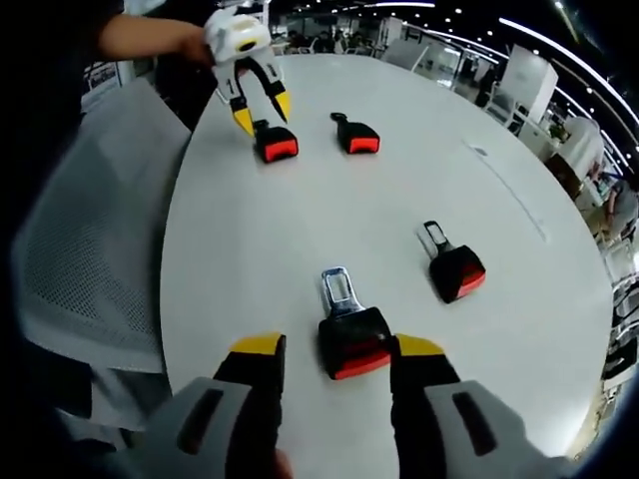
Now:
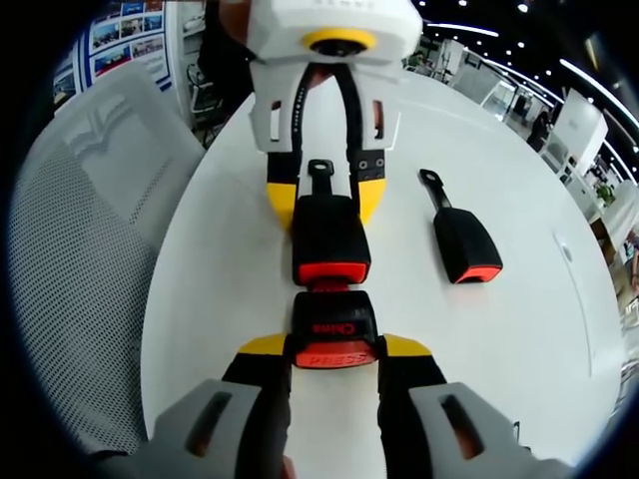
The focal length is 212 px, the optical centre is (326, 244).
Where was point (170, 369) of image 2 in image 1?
[189, 222]
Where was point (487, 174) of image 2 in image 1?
[392, 110]
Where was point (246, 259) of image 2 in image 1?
[232, 164]
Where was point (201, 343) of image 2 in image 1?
[210, 202]
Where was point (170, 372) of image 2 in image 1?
[189, 224]
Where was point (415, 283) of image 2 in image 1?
[326, 157]
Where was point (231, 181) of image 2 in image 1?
[215, 140]
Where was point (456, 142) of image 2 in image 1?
[368, 96]
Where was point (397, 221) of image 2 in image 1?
[314, 136]
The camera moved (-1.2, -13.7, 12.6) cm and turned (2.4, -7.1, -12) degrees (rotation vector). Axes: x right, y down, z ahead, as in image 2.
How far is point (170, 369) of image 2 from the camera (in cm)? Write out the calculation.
Match in image 1: (189, 222)
Lens distortion: too large to triangulate
Estimated depth ≈ 10.1 cm
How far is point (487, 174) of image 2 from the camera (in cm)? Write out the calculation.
Match in image 1: (392, 110)
Lens distortion: too large to triangulate
Estimated depth ≈ 27.6 cm
